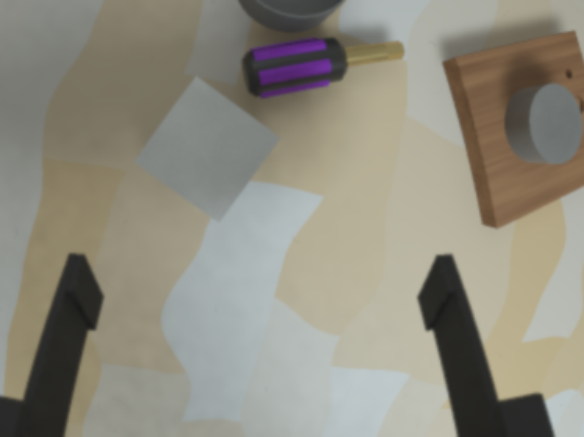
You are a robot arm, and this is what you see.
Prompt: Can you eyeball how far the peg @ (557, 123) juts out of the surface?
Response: 0.022 metres

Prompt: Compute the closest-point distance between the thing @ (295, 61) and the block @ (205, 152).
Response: 0.012 metres

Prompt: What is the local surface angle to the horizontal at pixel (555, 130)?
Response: 0 deg

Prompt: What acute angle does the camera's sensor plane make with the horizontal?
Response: 14 deg

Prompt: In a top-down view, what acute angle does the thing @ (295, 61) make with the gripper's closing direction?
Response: 13 deg

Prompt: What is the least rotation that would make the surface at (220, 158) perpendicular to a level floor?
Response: 90 deg

